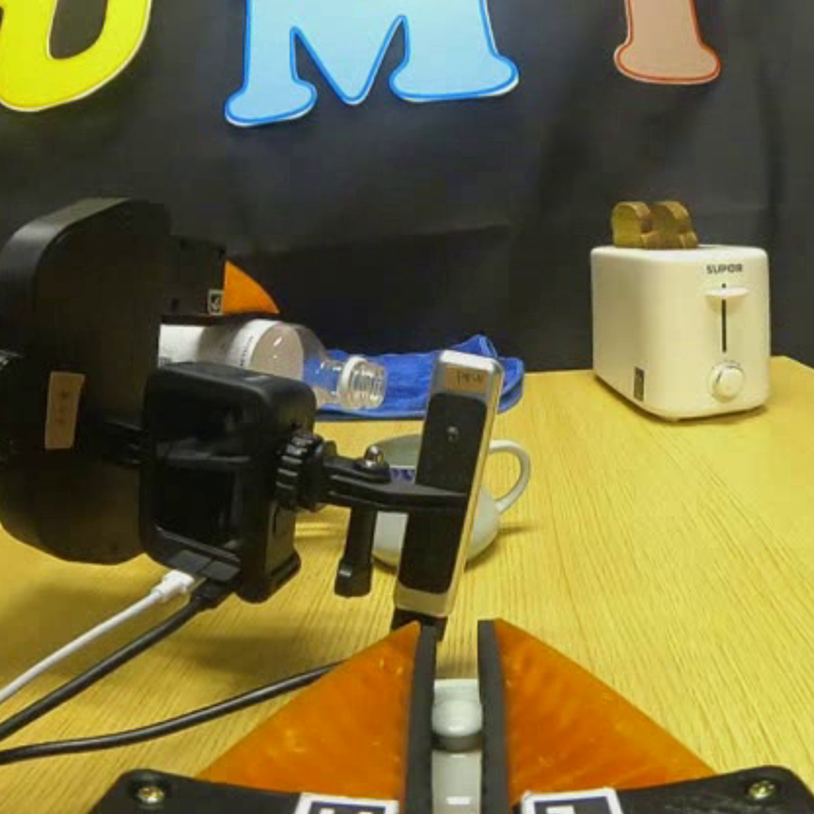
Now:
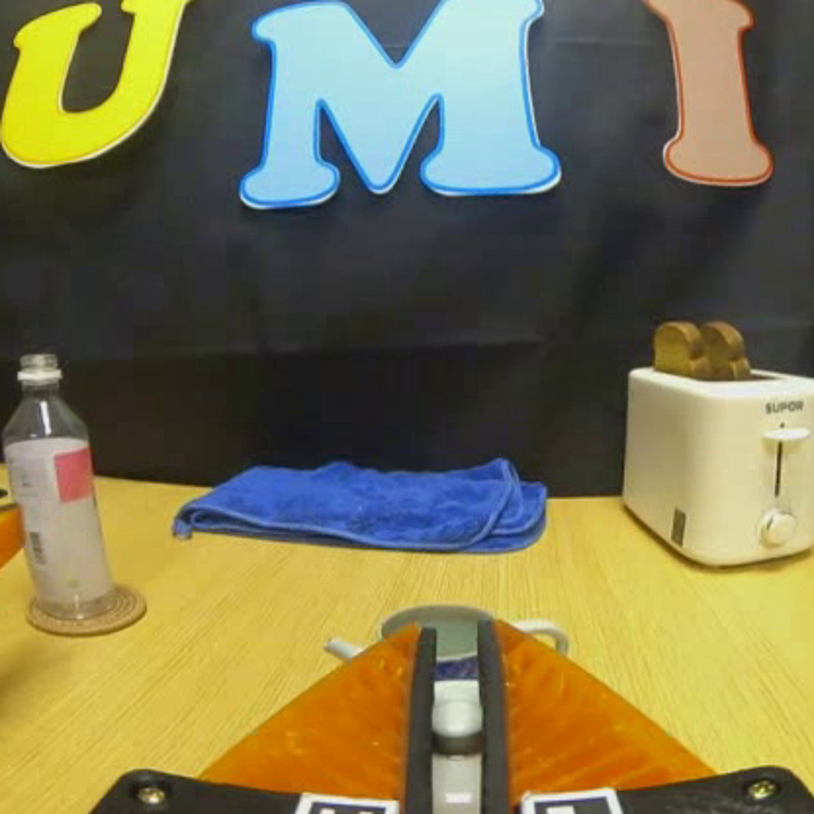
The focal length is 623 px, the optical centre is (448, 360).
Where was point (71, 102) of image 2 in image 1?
[58, 50]
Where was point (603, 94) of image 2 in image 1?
[556, 8]
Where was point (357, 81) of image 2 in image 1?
[326, 8]
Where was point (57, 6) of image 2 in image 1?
out of view
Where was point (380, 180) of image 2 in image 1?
[353, 93]
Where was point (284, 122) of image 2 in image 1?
[262, 49]
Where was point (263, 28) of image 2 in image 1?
out of view
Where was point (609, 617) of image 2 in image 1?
[577, 468]
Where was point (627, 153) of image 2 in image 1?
[580, 58]
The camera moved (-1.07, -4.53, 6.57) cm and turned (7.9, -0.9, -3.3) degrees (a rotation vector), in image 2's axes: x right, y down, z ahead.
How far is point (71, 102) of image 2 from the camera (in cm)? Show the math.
Match in image 1: (58, 50)
Lens distortion: too large to triangulate
Depth ≈ 64.2 cm
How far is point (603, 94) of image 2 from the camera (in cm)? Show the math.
Match in image 1: (556, 8)
Lens distortion: too large to triangulate
Depth ≈ 64.2 cm
